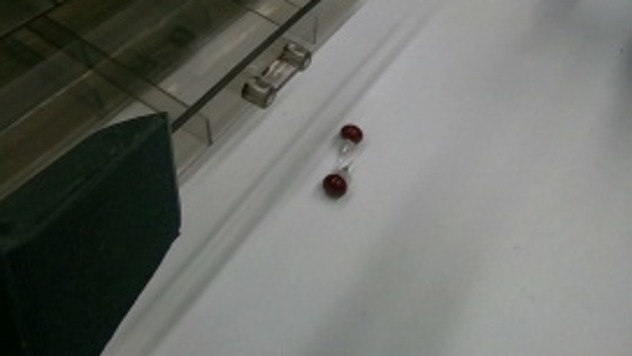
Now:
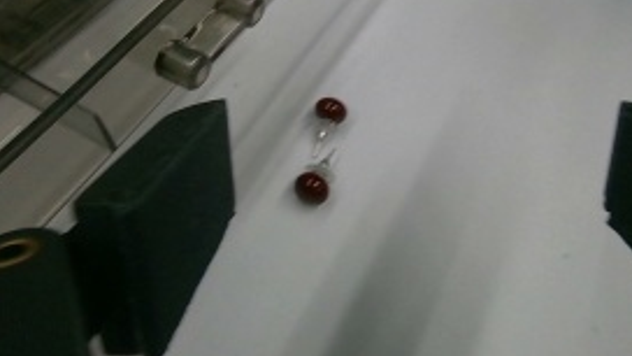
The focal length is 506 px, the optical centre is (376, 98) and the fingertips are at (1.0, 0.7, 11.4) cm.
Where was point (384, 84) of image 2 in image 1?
[393, 117]
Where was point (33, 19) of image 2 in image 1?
[152, 59]
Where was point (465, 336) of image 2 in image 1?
[445, 305]
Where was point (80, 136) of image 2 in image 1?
[186, 132]
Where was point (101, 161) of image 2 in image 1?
[199, 152]
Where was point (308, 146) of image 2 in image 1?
[334, 157]
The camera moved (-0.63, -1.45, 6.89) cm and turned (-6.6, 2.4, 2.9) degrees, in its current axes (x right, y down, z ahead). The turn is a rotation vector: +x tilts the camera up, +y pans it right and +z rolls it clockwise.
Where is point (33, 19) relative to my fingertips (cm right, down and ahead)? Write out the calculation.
In image 1: (152, 59)
Lens distortion: small
Corrected for the turn = (152, 59) rotated by (6.6, -2.4, -2.9) degrees = (119, 11)
Disparity in x = 119 - 33 = 86 px
Pixels from centre = 119 - 376 = -257 px
Depth = (focal length * move right - pixels from centre * move ahead) / disparity = (506 * (-0.63) - (-257) * 6.89) / 86 = (-318.78 - (-1770.73)) / 86 = 1451.95 / 86 = 16.9 cm
Right of the camera = (x - centre x) * depth / focal length = (33 - 376) * 16.9 / 506 = -11.5 cm
Down from the camera = (y - centre y) * depth / focal length = (19 - 98) * 16.9 / 506 = -2.6 cm
Offset = (right, down, depth) - fingertips = (-11.5, -2.6, 16.9) - (1.0, 0.7, 11.4) = (-12.5, -3.3, 5.5) cm
Between the fingers? no
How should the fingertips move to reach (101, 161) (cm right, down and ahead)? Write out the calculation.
In image 1: (199, 152)
Lens distortion: small
Corrected for the turn = (199, 152) rotated by (6.6, -2.4, -2.9) degrees = (178, 103)
Disparity in x = 178 - 101 = 77 px
Pixels from centre = 178 - 376 = -198 px
Depth = (focal length * move right - pixels from centre * move ahead) / disparity = (506 * (-0.63) - (-198) * 6.89) / 77 = (-318.78 - (-1364.22)) / 77 = 1045.44 / 77 = 13.6 cm
Right of the camera = (x - centre x) * depth / focal length = (101 - 376) * 13.6 / 506 = -7.4 cm
Down from the camera = (y - centre y) * depth / focal length = (161 - 98) * 13.6 / 506 = 1.7 cm
Offset = (right, down, depth) - fingertips = (-7.4, 1.7, 13.6) - (1.0, 0.7, 11.4) = (-8.4, 1.0, 2.2) cm
Between the fingers? no
